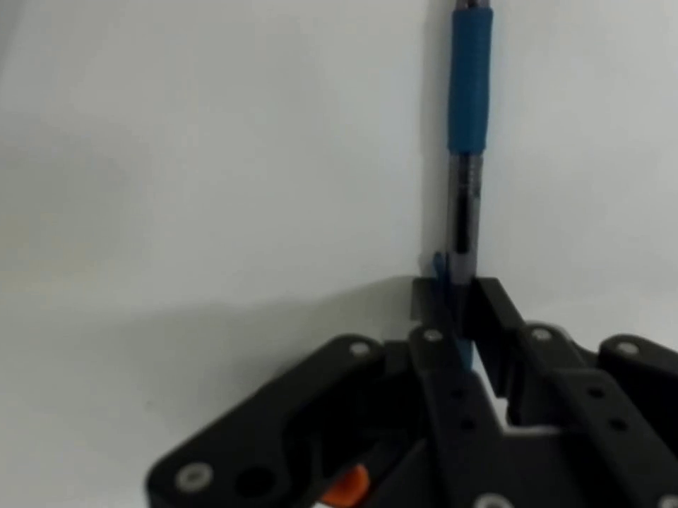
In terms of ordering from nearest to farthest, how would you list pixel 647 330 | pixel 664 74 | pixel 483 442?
pixel 483 442 < pixel 664 74 < pixel 647 330

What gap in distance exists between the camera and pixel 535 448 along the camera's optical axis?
9.0cm

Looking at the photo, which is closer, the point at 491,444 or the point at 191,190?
the point at 491,444

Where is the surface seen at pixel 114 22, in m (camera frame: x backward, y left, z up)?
(-0.152, 0.064, 0.066)

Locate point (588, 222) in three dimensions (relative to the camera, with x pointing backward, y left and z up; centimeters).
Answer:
(-16.8, -8.3, 1.0)

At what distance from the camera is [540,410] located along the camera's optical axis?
0.351 feet

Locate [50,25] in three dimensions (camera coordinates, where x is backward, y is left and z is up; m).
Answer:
(-0.152, 0.082, 0.065)

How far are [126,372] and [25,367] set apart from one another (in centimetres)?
3.5

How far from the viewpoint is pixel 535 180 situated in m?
0.164

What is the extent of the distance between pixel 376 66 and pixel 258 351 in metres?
0.103

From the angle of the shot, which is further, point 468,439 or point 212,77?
point 212,77

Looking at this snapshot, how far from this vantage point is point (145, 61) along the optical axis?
0.508ft

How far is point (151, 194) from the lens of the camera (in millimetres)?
168

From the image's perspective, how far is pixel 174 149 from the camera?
0.163 m

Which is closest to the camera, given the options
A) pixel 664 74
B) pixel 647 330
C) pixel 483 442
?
pixel 483 442

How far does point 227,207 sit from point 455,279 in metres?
0.076

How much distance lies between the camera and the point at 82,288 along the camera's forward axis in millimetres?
178

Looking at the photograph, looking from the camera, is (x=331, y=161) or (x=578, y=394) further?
(x=331, y=161)

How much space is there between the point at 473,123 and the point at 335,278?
67mm

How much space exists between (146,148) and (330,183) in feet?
0.189

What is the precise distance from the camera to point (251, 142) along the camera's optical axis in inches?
6.37

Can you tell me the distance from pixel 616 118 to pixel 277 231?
0.112 meters

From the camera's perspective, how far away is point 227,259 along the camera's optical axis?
174 millimetres
